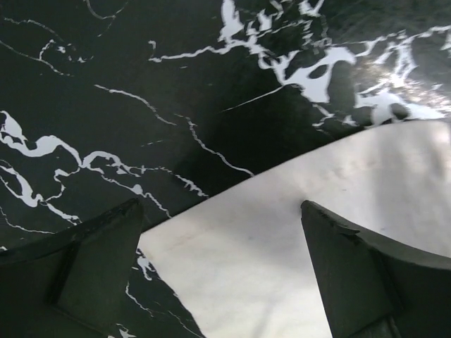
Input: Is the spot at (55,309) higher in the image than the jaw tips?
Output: No.
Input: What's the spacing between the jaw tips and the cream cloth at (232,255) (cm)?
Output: 4.3 cm.
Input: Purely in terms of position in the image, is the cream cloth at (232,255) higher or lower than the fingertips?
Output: Lower.
